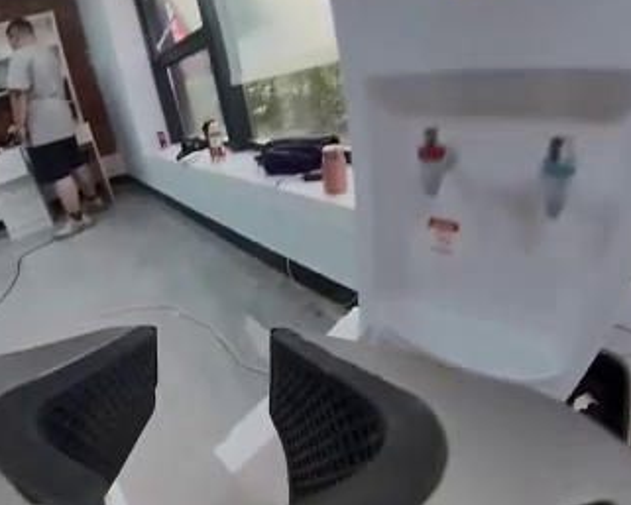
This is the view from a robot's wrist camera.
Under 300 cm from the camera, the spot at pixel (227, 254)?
yes

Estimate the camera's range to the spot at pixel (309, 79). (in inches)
Approximately 46 in.

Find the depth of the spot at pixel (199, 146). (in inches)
About 64 in.

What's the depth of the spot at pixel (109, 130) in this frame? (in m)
Estimated at 2.38 m.

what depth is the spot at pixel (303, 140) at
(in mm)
I'd estimate 1163 mm.

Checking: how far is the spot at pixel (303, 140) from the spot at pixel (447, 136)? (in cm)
I'd say 96 cm.

